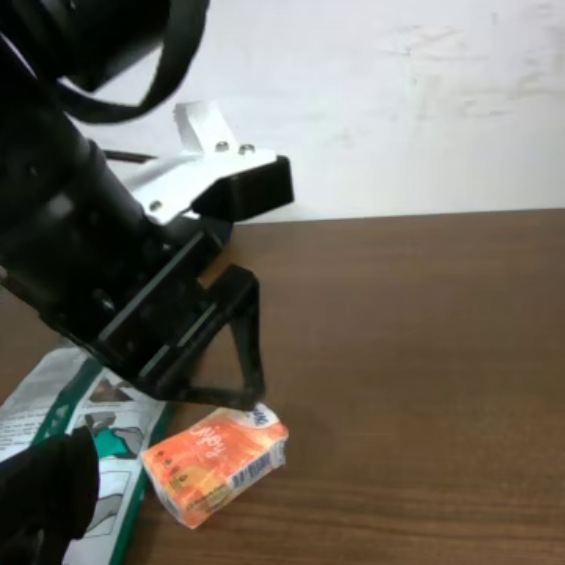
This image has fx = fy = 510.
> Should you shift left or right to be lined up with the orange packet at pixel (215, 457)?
left
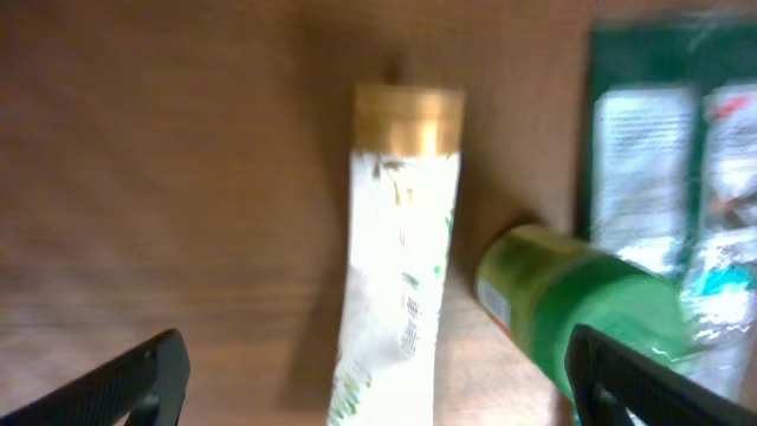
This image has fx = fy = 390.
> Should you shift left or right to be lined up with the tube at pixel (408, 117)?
right
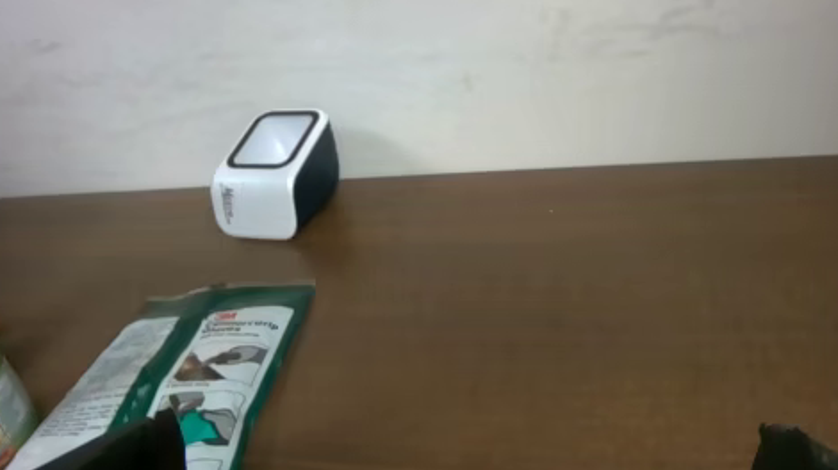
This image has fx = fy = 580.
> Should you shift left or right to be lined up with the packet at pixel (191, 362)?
left
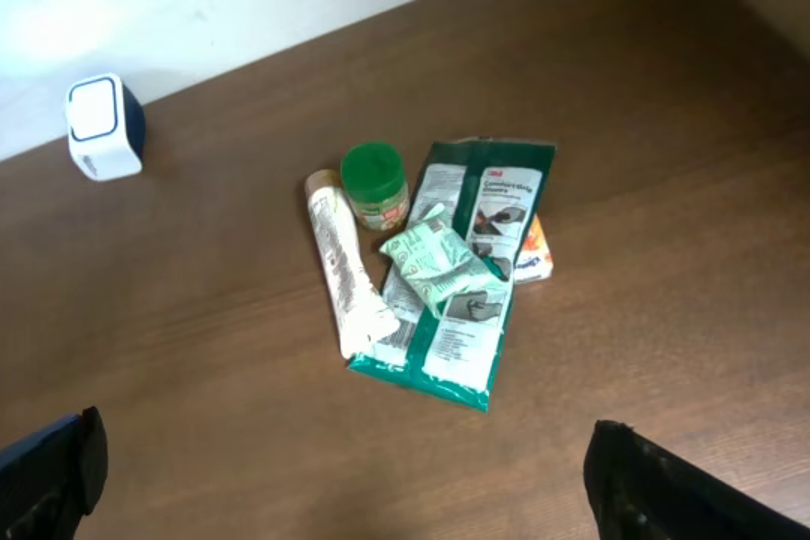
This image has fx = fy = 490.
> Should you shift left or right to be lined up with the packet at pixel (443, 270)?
right
